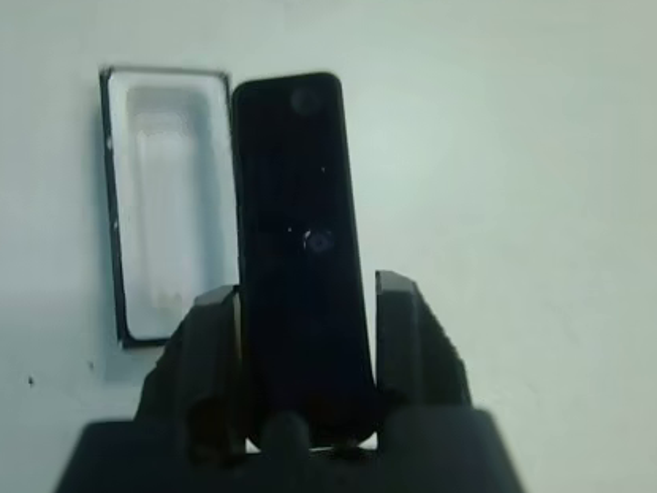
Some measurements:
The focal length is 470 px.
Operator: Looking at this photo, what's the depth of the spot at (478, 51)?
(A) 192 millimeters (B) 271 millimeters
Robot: B
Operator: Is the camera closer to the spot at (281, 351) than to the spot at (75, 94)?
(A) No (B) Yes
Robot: B
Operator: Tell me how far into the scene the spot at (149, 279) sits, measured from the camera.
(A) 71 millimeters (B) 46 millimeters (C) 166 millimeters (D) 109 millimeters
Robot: C
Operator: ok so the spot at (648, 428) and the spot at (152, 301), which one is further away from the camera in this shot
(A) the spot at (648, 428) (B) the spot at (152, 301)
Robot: A
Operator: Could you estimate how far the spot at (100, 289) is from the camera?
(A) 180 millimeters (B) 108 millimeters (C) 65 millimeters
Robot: A
